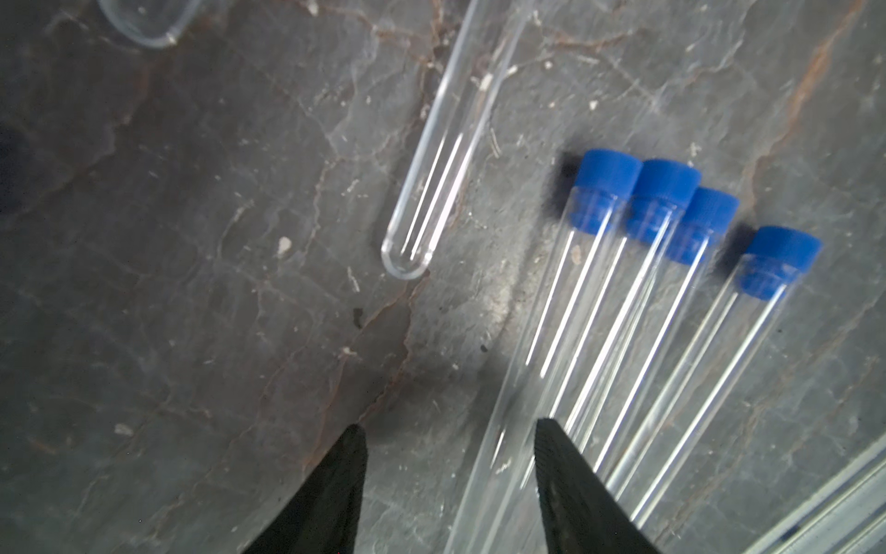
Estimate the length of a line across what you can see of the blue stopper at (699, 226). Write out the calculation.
Actual span ≈ 1.3 cm
Edges: (682, 217), (721, 237)
Span in pixels = √((721 − 682)² + (237 − 217)²) = 44 px
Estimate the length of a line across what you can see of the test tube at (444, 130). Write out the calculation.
Actual span ≈ 1.5 cm
Edges: (426, 123), (477, 143)
Span in pixels = √((477 − 426)² + (143 − 123)²) = 55 px
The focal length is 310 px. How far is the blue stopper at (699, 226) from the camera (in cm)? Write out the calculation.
Depth = focal length × actual span / span in pixels = 310 × 1.3 / 44 = 9.2 cm
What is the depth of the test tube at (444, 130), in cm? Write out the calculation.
Depth = focal length × actual span / span in pixels = 310 × 1.5 / 55 = 8.5 cm
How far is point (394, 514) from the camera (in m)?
0.108
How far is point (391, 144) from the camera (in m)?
0.085
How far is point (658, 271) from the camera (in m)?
0.104
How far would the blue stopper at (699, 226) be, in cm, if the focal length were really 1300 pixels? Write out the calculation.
Depth = focal length × actual span / span in pixels = 1300 × 1.3 / 44 = 38.4 cm
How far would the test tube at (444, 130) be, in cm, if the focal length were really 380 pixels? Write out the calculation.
Depth = focal length × actual span / span in pixels = 380 × 1.5 / 55 = 10.4 cm
